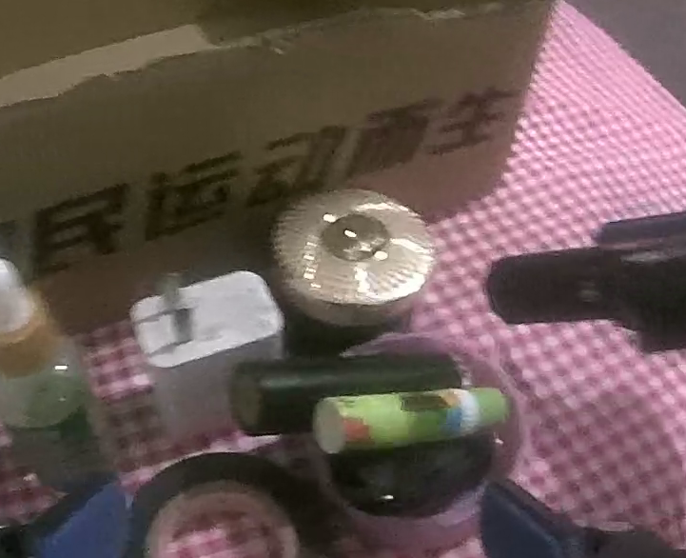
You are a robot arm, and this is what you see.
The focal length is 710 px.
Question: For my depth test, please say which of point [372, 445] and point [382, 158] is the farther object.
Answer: Point [382, 158]

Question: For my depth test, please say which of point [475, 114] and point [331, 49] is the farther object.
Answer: Point [475, 114]

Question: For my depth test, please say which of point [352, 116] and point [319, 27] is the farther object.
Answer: Point [352, 116]

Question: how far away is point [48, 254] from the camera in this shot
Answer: 22.6 cm

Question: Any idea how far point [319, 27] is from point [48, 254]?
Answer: 11.6 cm

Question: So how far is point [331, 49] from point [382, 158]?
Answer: 6.2 cm

